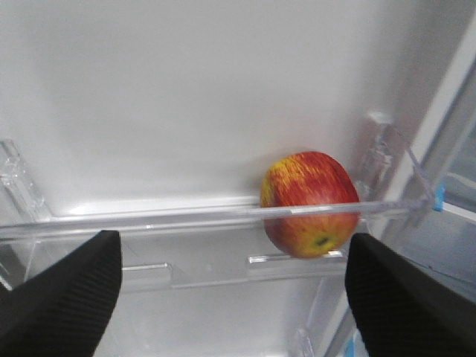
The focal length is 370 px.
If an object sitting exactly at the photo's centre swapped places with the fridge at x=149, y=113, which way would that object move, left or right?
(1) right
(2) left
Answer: 2
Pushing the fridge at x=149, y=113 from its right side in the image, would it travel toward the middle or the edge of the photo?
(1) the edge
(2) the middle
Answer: 1
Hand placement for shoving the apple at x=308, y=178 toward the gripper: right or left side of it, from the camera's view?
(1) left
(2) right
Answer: 2
